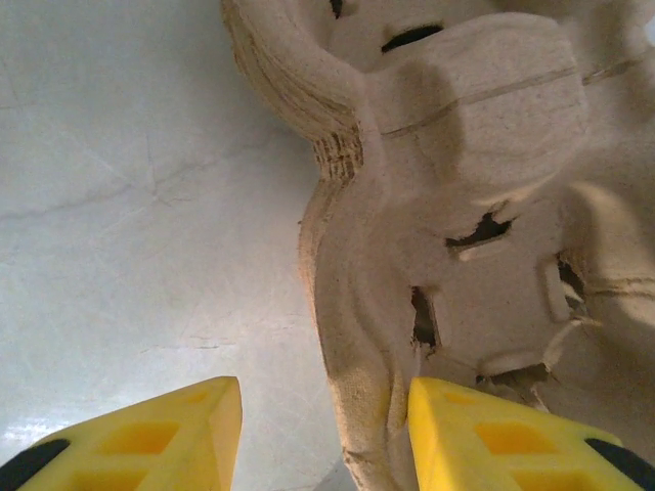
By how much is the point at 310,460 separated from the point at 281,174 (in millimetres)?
147

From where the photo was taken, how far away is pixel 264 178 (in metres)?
0.178

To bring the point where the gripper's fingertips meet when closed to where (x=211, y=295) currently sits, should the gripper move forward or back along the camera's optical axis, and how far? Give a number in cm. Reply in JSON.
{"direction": "forward", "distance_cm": 8.5}

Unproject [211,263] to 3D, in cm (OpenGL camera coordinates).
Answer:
(-4.8, -0.7, -17.5)

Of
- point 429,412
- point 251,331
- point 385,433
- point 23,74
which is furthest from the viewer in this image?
point 251,331

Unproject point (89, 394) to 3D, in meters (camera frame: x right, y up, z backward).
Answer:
(-0.097, -0.061, -0.166)

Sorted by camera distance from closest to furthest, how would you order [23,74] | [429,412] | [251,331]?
[429,412] → [23,74] → [251,331]

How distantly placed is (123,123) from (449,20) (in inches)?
4.80

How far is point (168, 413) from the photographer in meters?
0.072

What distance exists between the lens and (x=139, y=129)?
0.157 metres

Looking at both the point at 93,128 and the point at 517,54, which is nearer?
the point at 517,54

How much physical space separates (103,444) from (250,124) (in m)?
0.137

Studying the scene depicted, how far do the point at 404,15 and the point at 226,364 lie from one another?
15.5 centimetres

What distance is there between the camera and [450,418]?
70mm

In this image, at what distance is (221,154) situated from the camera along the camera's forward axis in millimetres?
170

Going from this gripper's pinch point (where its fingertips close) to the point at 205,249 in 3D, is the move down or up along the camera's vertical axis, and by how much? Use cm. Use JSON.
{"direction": "up", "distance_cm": 3.4}

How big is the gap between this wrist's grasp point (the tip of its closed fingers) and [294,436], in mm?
127

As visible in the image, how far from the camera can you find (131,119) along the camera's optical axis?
156mm

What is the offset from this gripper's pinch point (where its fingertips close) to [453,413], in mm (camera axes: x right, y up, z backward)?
(23, 5, 21)

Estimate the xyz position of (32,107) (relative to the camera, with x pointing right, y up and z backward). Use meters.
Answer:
(-0.105, 0.050, -0.144)

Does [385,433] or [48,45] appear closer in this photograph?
[385,433]

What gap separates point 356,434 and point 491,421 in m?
0.039

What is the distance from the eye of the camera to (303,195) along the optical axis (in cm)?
18.5

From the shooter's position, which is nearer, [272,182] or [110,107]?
[110,107]

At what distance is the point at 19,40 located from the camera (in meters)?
0.140

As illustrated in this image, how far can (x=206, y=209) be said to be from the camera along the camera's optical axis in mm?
171
